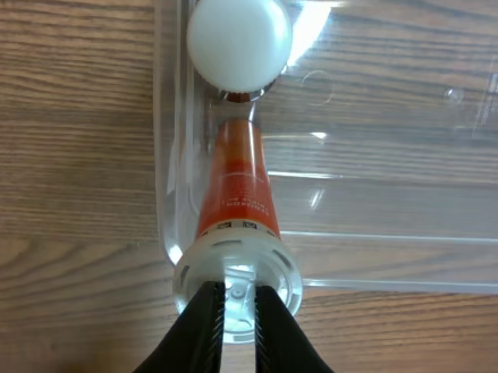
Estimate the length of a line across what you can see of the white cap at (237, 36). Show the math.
Physical size ≈ 2.8 cm
Edge pixels: (187, 36), (292, 36)
Size in the image = 292 − 187 = 105 px
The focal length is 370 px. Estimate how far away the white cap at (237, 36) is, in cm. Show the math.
Depth = focal length × physical size / size in the image = 370 × 2.8 / 105 = 9.9 cm
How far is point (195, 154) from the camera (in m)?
0.229
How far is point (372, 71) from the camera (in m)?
0.215
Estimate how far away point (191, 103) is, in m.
0.219
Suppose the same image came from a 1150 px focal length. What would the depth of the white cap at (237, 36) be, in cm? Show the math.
Depth = focal length × physical size / size in the image = 1150 × 2.8 / 105 = 30.7 cm
